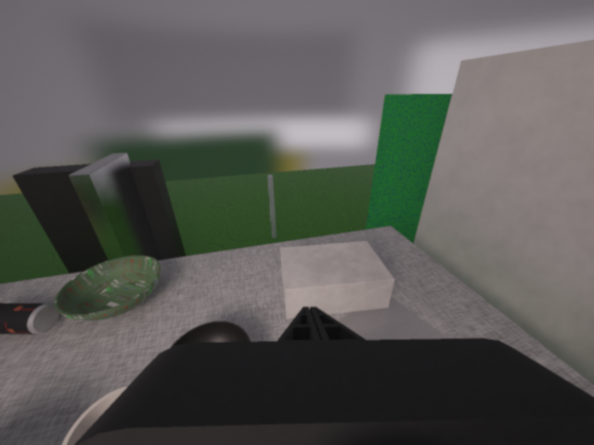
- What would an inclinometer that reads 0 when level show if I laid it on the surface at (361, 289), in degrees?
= 90
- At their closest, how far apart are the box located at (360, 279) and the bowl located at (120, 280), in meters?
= 0.259
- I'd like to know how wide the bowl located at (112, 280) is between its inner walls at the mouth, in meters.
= 0.171
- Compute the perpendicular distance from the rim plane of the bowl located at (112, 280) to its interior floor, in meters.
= 0.048
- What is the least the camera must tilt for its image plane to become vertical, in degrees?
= 28
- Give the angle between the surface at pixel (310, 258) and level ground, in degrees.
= 0
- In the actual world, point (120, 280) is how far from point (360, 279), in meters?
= 0.540
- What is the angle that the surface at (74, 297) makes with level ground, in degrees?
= 53
